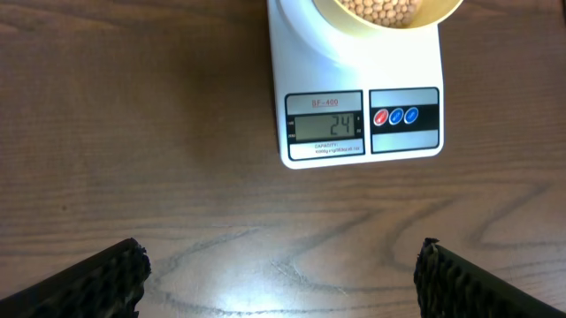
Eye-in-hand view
**Aligning with the white scale at (360, 89). Lateral correction? Vertical correction, in cm? Roughly is fine.**
Right by 6 cm, up by 2 cm

**Give the depth of the white scale at (360, 89) relative to the camera. (Unit: cm) Roughly is fine.**
24 cm

